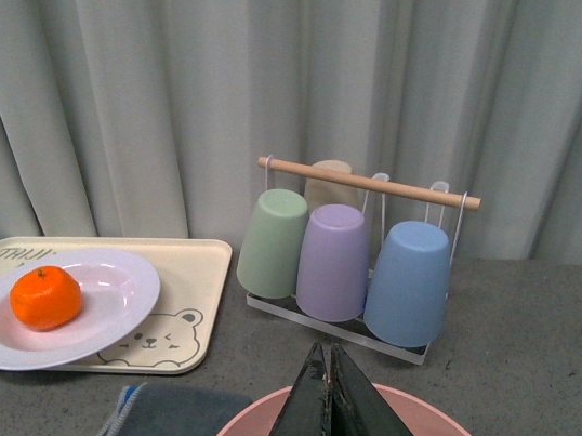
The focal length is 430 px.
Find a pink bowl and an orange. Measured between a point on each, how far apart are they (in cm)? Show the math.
Pink bowl: pixel (434, 427), depth ≈ 30.0 cm
Orange: pixel (44, 295), depth ≈ 49.3 cm
Difference across the image ≈ 38.6 cm
Depth difference = 49.3 − 30.0 = 19.3 cm
Total distance = √(difference across the image² + depth difference²) = √(38.6² + 19.3²) = 43.2 cm
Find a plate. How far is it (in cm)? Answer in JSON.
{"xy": [119, 281], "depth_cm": 58.3}
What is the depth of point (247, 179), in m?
0.608
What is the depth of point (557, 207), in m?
0.660
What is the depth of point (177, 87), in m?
0.566
